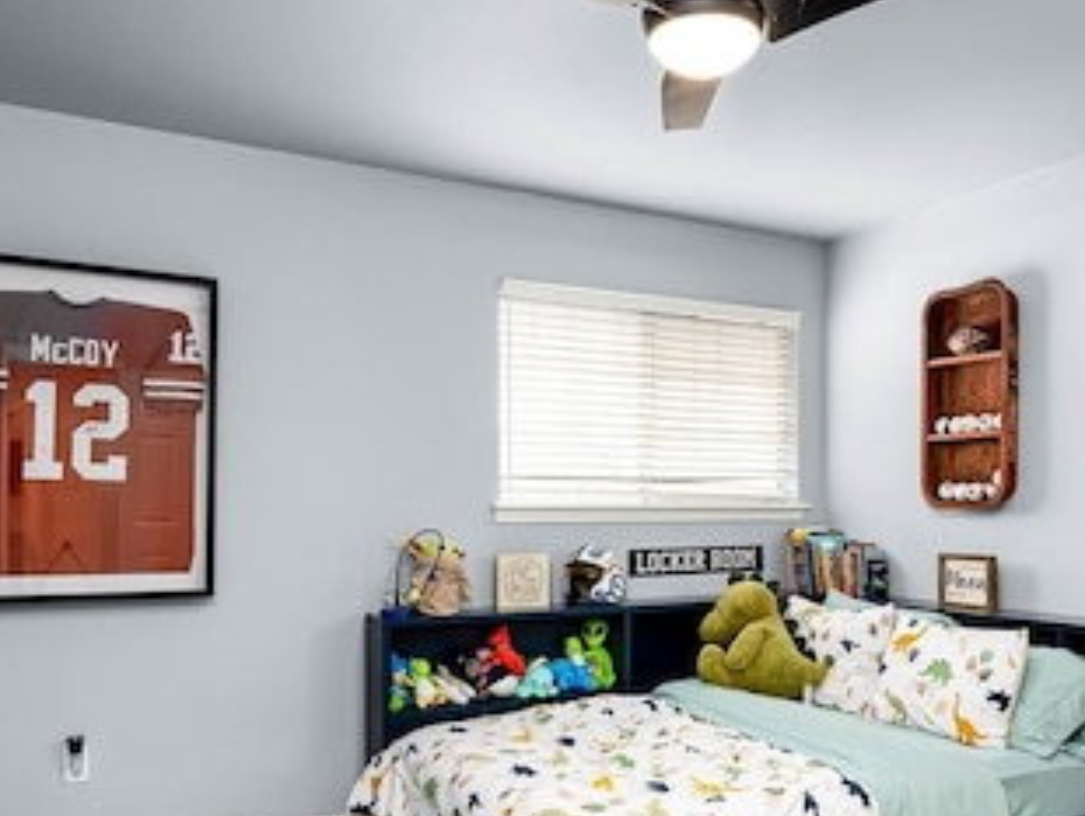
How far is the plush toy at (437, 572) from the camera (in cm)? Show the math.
Endpoints: (433, 529), (433, 615)
Actual size ~ 33.2 cm
Size in pixels = 615 - 529 = 86 px
Focal length ~ 1040 px
Distance from the camera = focal length * actual size / size in pixels = 1040 * 33.2 / 86 = 401.5 cm
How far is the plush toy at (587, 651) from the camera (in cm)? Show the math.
Endpoints: (588, 620), (598, 691)
Actual size ~ 30.3 cm
Size in pixels = sqrt((598 - 588)**2 + (691 - 620)**2) = 72 px
Distance from the camera = focal length * actual size / size in pixels = 1040 * 30.3 / 72 = 437.7 cm
